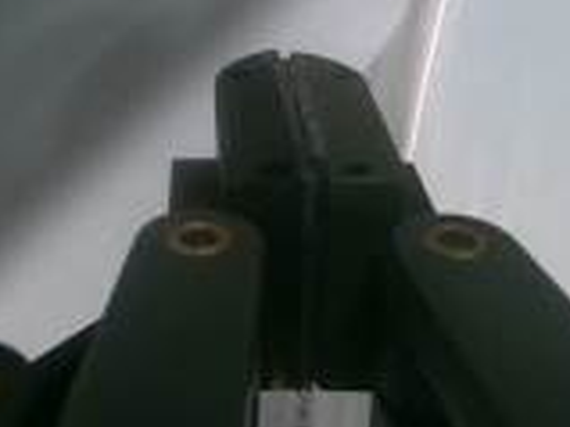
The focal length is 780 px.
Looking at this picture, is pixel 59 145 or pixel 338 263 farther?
pixel 59 145

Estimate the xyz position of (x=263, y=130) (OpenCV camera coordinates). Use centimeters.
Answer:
(-0.3, -1.0, 9.7)

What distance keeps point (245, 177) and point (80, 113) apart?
78 millimetres

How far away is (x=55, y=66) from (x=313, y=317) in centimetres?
9.2

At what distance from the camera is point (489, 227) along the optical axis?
0.274ft

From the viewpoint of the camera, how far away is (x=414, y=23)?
0.171 m

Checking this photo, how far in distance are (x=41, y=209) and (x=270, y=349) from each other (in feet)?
0.252

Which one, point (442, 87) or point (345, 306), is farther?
point (442, 87)

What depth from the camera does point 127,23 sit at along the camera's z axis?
15.9 centimetres

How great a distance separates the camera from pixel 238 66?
0.124 m

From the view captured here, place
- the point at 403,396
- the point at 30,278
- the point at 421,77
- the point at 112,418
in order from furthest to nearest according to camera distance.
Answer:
the point at 421,77 > the point at 30,278 > the point at 403,396 > the point at 112,418

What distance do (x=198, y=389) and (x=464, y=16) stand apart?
0.135 meters

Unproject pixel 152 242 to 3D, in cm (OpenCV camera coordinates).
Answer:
(-1.4, 0.3, 7.9)

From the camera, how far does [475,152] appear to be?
16.9 centimetres

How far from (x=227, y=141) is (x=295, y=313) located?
22 millimetres

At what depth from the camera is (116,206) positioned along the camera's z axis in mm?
153

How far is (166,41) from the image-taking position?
0.160 metres

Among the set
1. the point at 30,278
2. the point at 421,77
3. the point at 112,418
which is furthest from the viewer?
the point at 421,77

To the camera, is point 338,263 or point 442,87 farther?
point 442,87

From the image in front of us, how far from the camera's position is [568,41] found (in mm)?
179

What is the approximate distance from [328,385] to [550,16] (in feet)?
0.404

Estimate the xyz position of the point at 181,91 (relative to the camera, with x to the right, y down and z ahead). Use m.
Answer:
(-0.022, -0.025, 0.159)

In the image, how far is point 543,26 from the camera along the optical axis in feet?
0.586
